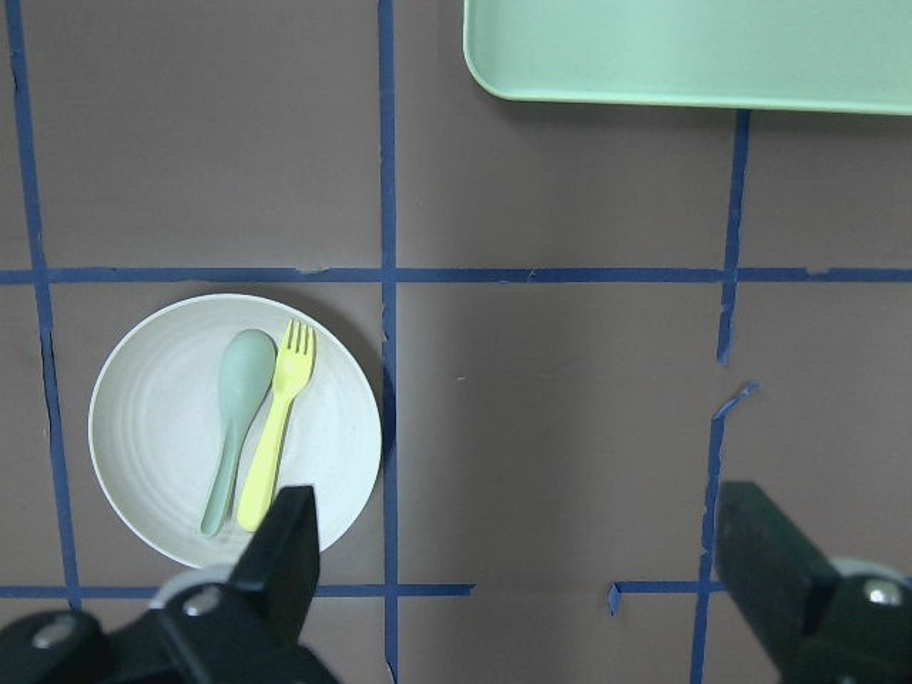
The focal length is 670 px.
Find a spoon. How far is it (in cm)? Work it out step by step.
Location: (248, 362)
Opposite edges: (202, 532), (257, 331)
Size in pixels = sqrt((257 - 202)**2 + (532 - 331)**2) = 208 px
Physical size ~ 15.4 cm
Distance = focal length * physical size / size in pixels = 670 * 15.4 / 208 = 49.6 cm
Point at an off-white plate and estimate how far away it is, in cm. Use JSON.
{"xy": [153, 412], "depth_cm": 47.0}
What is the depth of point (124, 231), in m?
0.45
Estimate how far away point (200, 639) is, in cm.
9.1
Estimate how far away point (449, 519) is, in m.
0.49
